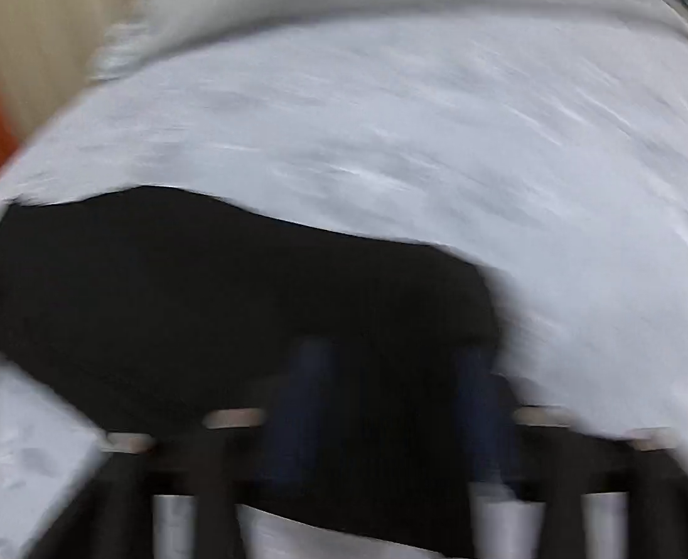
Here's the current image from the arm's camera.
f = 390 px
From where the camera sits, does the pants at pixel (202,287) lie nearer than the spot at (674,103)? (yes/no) Yes
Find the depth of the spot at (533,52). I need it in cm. Maybe 49.8 cm.
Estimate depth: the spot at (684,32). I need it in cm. The depth is 54.0 cm.
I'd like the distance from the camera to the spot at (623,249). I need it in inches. It's 9.3 in away.
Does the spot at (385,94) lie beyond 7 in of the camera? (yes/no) Yes
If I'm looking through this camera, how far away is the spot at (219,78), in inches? Depth: 24.6 in.
